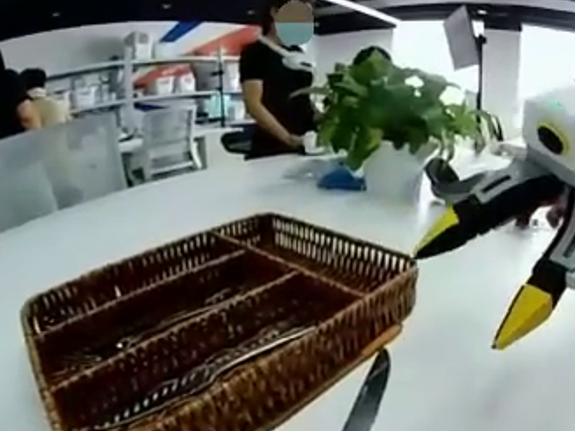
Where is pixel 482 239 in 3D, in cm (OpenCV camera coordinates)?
(32.6, 3.0, 55.9)

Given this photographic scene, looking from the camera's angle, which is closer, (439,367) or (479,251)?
(439,367)

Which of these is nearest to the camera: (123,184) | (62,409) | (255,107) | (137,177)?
(62,409)

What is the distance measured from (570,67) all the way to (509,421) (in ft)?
15.64

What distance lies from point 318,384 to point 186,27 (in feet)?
17.29

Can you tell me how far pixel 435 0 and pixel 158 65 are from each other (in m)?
3.52

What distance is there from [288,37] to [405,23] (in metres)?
4.05

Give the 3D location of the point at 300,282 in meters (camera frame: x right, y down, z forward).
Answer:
(0.013, 0.065, 0.352)

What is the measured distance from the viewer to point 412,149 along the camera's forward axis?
0.72 m

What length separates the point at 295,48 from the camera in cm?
145.2

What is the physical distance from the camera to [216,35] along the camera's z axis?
4775 millimetres

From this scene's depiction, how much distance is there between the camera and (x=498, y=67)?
3.86m

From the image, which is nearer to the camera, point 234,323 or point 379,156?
point 234,323

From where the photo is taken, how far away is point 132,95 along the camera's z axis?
4.12 m

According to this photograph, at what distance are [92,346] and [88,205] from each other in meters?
0.72

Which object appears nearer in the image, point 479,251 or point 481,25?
point 479,251

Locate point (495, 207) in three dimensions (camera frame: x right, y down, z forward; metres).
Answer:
(0.154, -0.011, 0.246)

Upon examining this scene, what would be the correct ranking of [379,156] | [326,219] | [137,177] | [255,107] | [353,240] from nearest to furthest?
1. [353,240]
2. [326,219]
3. [379,156]
4. [255,107]
5. [137,177]

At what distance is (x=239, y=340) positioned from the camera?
0.31 metres

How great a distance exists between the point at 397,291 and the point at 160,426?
23.5 centimetres

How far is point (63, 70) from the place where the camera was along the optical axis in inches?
147.81

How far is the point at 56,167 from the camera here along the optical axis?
998 mm

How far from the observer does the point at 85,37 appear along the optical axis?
379.5cm
